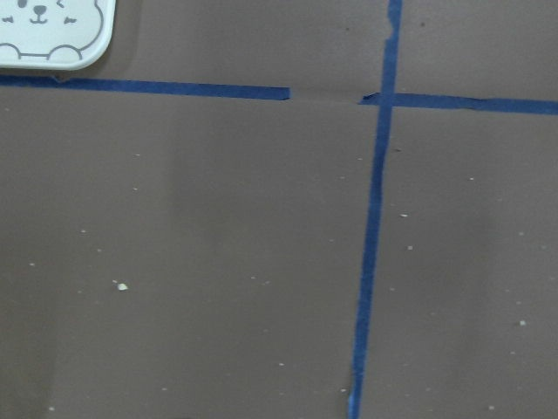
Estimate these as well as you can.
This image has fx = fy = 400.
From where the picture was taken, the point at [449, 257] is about 289 millimeters away.
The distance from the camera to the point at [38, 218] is 330 millimeters.
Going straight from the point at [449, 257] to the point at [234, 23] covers 241 millimeters.
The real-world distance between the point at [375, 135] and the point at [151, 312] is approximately 218 millimeters.
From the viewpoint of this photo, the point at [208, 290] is 310 millimeters away.
